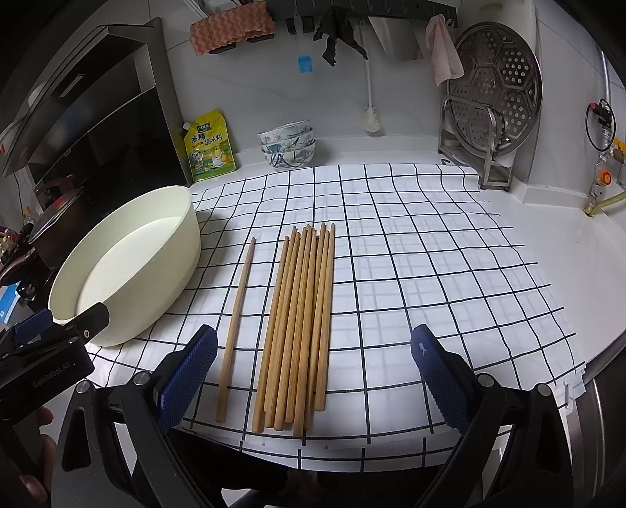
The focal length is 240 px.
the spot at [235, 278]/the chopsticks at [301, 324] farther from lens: The spot at [235, 278].
